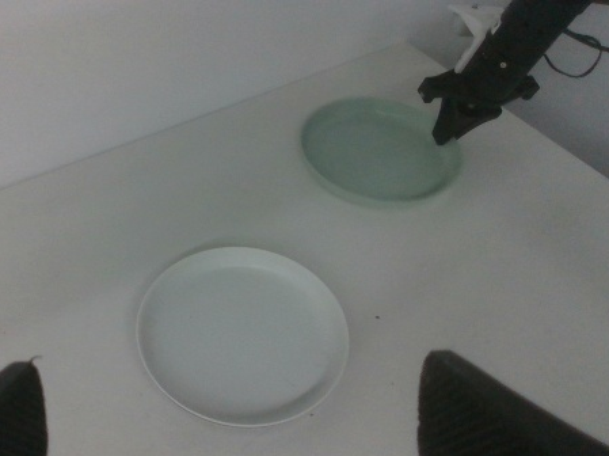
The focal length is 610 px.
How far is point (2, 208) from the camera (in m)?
0.65
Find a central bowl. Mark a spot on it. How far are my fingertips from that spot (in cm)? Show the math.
Where the fingertips would meet: pixel (237, 395), depth: about 11.9 cm
Central bowl: pixel (240, 333), depth: about 56.0 cm
Forward = object depth - fingertip depth = 56.0 - 11.9 = 44.1 cm
Right of the fingertips: about 1.7 cm
Down from the fingertips: about 5.0 cm
Distance = sqrt(forward^2 + right^2 + down^2) = sqrt(44.1^2 + 1.7^2 + 5.0^2) = 44.4 cm
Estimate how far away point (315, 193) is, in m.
0.68
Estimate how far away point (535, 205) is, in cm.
67.5
